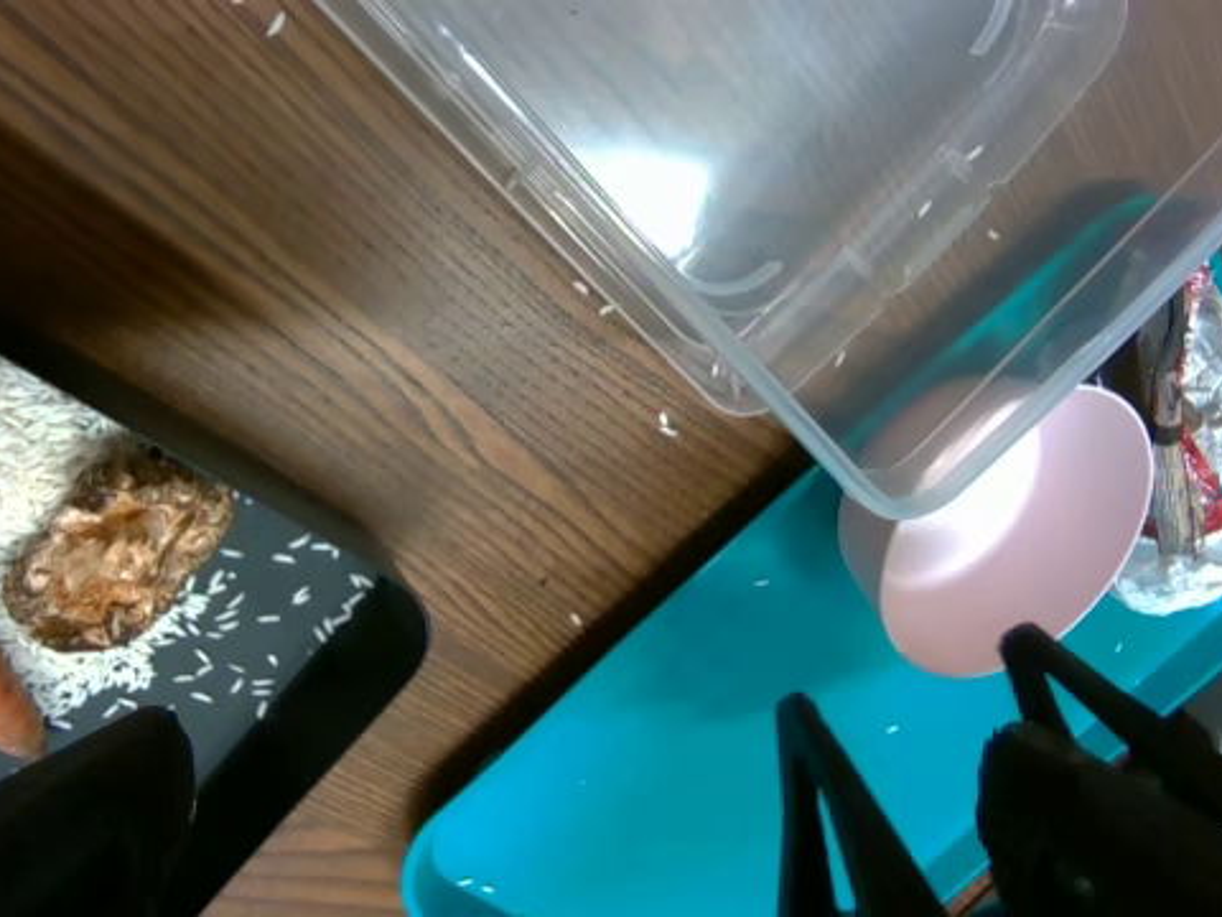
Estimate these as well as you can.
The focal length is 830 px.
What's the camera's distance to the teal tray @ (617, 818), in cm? It's roughly 36.0 cm from the lens.
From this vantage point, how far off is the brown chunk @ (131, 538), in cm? It's about 21.8 cm away.
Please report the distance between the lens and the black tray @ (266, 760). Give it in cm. 27.5 cm, roughly.
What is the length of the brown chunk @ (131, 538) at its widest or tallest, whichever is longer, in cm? Looks like 6.3 cm.
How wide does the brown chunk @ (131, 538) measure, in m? I'd put it at 0.037 m.
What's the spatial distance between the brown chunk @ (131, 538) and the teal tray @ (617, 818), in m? About 0.237 m apart.
